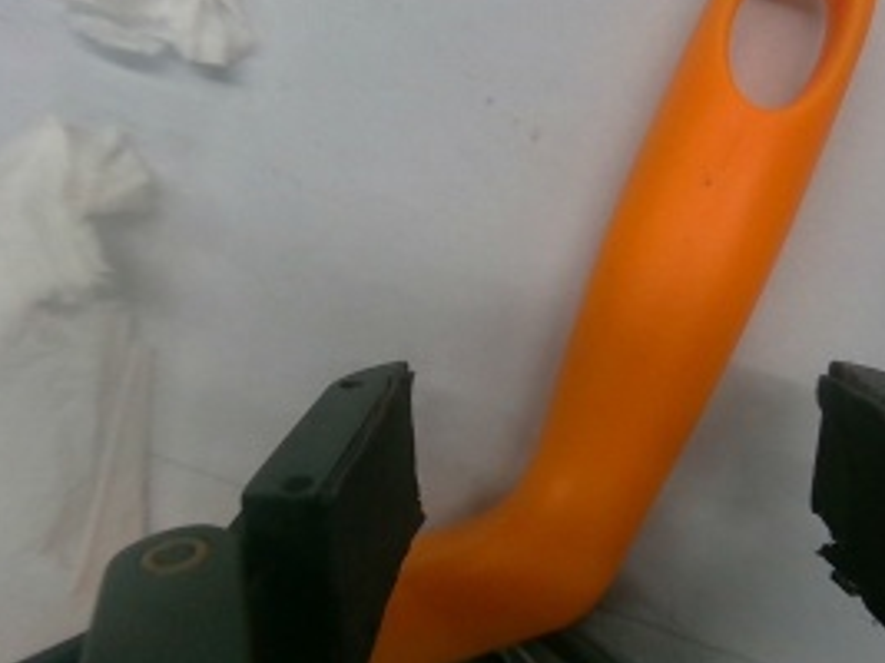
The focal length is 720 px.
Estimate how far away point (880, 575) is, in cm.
8.2
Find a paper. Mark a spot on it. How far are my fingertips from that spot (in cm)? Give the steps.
Where the fingertips would meet: at (609, 415), depth ≈ 11.2 cm
Paper: at (140, 14), depth ≈ 11.1 cm
Ahead = object depth − fingertip depth = 11.1 − 11.2 = -0.1 cm
Right of the fingertips ≈ -7.3 cm
Down from the fingertips ≈ -6.2 cm
Straight-line distance = √(ahead² + right² + down²) = √((-0.1)² + (-7.3)² + (-6.2)²) = 9.6 cm
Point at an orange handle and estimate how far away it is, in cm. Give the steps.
Location: (508, 575)
Opposite edges: (582, 313), (713, 384)
Size in the image = √((713 − 582)² + (384 − 313)²) = 149 px
True size ≈ 2.2 cm
Distance from the camera = focal length × true size / size in the image = 720 × 2.2 / 149 = 10.6 cm
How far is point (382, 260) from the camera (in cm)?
11.7
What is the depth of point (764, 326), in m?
0.118
